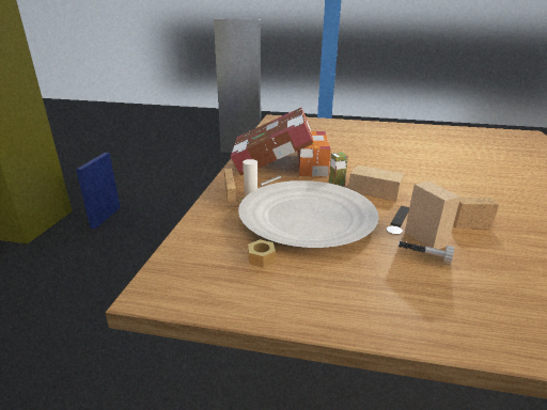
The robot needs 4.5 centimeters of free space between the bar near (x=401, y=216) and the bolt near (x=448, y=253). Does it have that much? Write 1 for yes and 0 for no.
1

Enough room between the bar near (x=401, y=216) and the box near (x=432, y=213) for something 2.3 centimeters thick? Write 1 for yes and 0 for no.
0

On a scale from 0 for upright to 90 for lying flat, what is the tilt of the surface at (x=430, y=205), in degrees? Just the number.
0

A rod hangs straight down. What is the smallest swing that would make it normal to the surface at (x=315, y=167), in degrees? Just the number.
90

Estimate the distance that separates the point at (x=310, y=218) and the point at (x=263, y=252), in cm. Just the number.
15.4

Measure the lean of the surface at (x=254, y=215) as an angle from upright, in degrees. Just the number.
73

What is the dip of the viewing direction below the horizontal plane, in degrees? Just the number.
28

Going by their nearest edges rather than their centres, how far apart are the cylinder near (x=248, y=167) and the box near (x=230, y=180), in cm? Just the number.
2.0

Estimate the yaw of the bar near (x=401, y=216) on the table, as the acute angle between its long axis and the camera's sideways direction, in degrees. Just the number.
60

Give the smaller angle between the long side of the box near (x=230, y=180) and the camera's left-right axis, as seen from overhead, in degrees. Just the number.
80

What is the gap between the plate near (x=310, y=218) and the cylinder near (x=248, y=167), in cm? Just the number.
0.7

